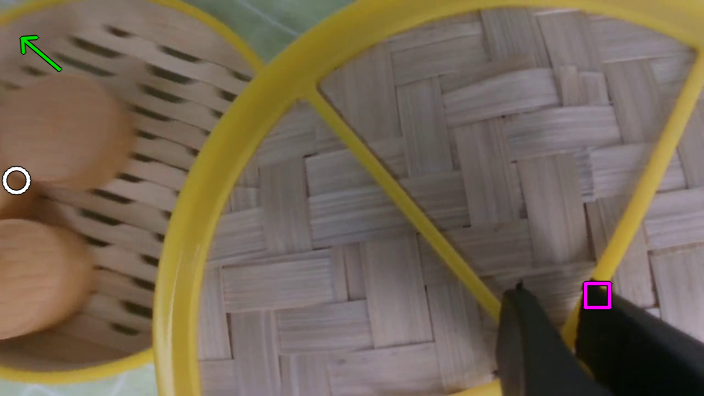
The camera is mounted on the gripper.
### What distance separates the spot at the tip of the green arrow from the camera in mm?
303 millimetres

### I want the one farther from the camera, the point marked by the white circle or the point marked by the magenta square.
The point marked by the white circle

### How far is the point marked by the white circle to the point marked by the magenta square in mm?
286 millimetres

